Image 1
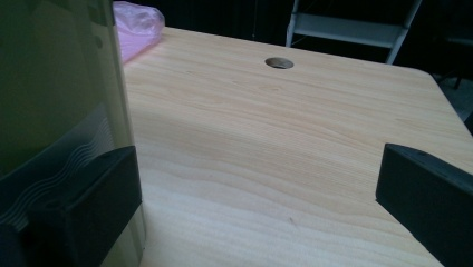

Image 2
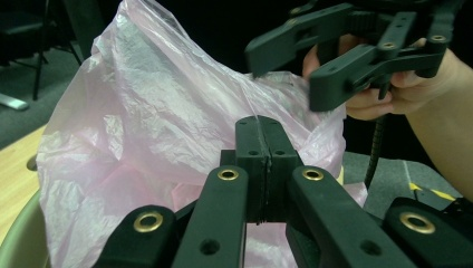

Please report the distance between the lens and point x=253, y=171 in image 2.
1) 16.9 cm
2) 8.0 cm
2
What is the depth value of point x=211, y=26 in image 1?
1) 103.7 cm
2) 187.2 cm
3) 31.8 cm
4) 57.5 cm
2
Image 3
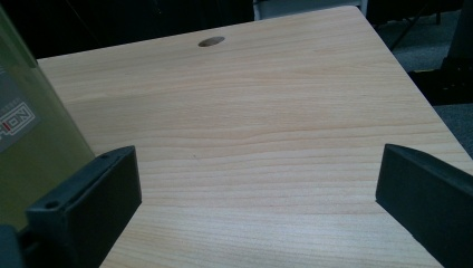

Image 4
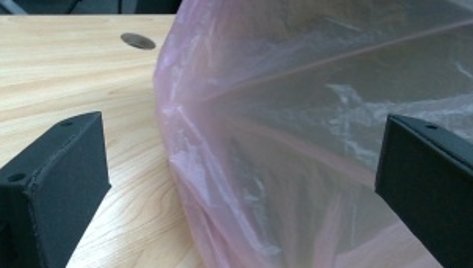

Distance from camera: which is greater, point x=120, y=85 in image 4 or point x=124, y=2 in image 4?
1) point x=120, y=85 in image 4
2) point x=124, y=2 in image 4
2
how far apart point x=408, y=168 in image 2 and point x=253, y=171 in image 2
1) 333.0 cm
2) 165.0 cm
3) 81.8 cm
2
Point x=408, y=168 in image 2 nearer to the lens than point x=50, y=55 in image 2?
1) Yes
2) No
1
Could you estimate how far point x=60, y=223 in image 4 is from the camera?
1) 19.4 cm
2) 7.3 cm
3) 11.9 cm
2
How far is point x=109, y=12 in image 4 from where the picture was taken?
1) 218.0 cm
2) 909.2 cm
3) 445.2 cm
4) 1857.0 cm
1
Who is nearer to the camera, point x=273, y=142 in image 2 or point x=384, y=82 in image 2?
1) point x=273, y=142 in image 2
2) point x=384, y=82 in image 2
1
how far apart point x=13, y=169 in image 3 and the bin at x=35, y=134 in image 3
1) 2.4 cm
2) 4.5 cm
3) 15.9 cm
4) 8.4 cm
1
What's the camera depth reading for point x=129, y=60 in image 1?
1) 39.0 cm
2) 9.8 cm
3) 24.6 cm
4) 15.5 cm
1
